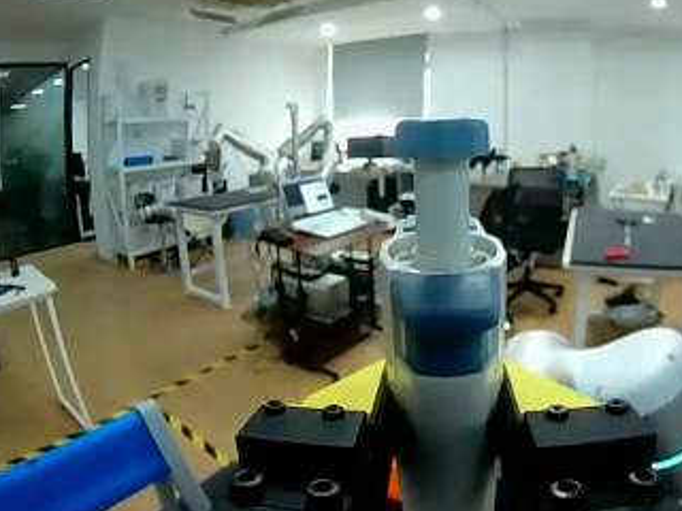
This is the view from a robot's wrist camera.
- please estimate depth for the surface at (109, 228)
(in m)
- I'd say 4.55 meters.
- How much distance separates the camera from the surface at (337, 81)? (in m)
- I'd estimate 5.98 meters.
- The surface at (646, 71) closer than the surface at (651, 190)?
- nope
